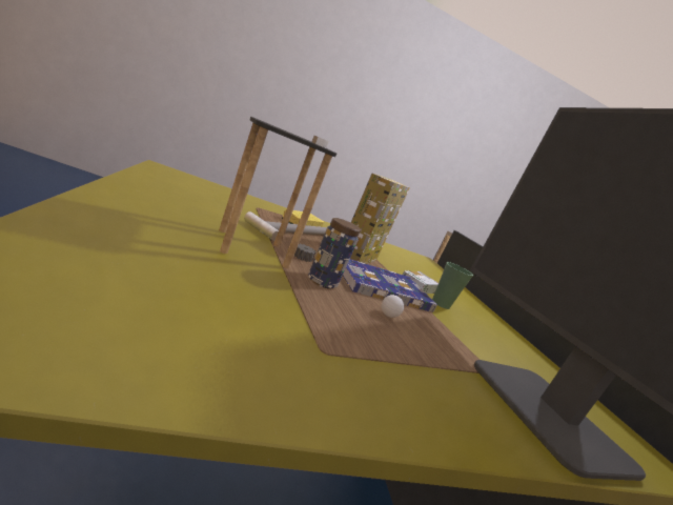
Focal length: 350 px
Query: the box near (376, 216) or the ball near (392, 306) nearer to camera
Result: ball
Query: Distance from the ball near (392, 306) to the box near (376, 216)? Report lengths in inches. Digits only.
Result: 10.6
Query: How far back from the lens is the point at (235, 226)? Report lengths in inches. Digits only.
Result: 24.8
